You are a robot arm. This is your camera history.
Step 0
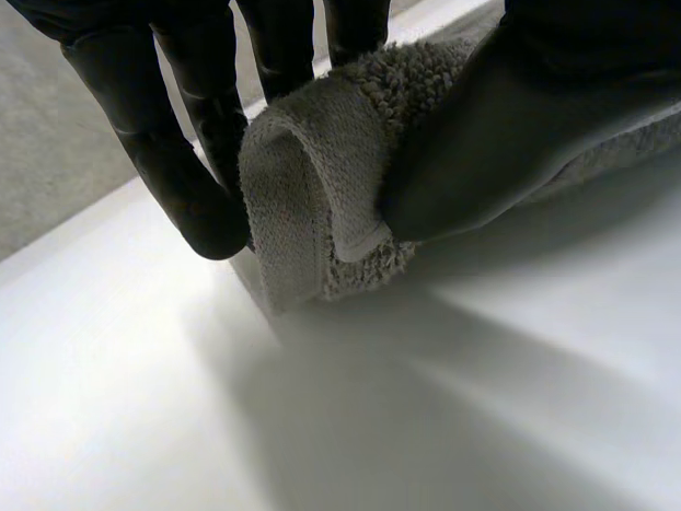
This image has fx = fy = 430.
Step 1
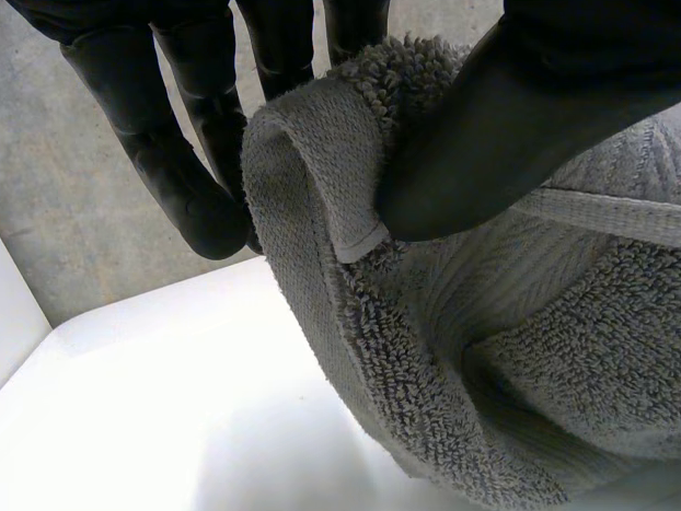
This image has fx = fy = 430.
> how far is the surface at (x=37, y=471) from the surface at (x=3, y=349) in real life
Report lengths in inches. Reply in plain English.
Just about 10.0 inches.
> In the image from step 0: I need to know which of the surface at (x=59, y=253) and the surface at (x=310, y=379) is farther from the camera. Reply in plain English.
It's the surface at (x=59, y=253).
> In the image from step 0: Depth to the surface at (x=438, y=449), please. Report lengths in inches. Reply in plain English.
Maybe 4.5 inches.
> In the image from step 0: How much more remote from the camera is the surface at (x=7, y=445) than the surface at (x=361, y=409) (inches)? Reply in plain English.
The gap is 2.4 inches.
